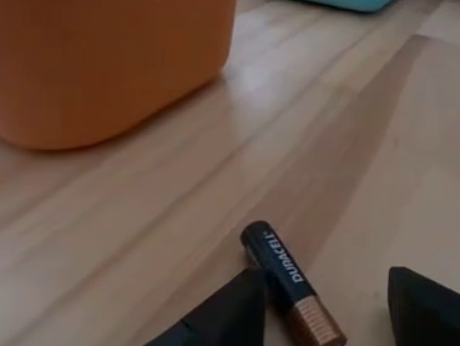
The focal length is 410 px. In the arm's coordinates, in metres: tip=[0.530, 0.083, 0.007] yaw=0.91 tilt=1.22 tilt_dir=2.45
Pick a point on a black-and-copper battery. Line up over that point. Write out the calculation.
Black-and-copper battery: pixel (293, 292)
Going straight down, the gripper lands at: (319, 293)
Offset right in the image ≈ -0.008 m
Offset up in the image ≈ -0.008 m
Image right, in the arm's axes = (cos(yaw), sin(yaw)) = (cos(0.91), sin(0.91)) = (0.614, 0.790)
Image up, in the arm's axes = (-sin(yaw), cos(yaw)) = (-0.790, 0.614)
Move = offset right × image right + offset up × image up = -0.008 × (0.614, 0.790) + (-0.008) × (-0.790, 0.614) = (0.001, -0.011) m
Target = tip + move = (0.530, 0.083) + (0.001, -0.011) = (0.531, 0.072) m
Length of the move = √(0.001² + (-0.011)²) = 0.011 m
Lined up before the move (within 0.02 m)? 0.011 < 0.02, so yes
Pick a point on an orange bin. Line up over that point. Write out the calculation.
Orange bin: pixel (56, 51)
Going straight down, the gripper lands at: (319, 293)
Offset right in the image ≈ -0.082 m
Offset up in the image ≈ 0.052 m
Image right, in the arm's axes = (cos(yaw), sin(yaw)) = (cos(0.91), sin(0.91)) = (0.614, 0.790)
Image up, in the arm's axes = (-sin(yaw), cos(yaw)) = (-0.790, 0.614)
Move = offset right × image right + offset up × image up = -0.082 × (0.614, 0.790) + 0.052 × (-0.790, 0.614) = (-0.091, -0.033) m
Target = tip + move = (0.530, 0.083) + (-0.091, -0.033) = (0.439, 0.050) m
Length of the move = √((-0.091)² + (-0.033)²) = 0.097 m
Lined up before the move (within 0.02 m)? 0.097 ≥ 0.02, so no
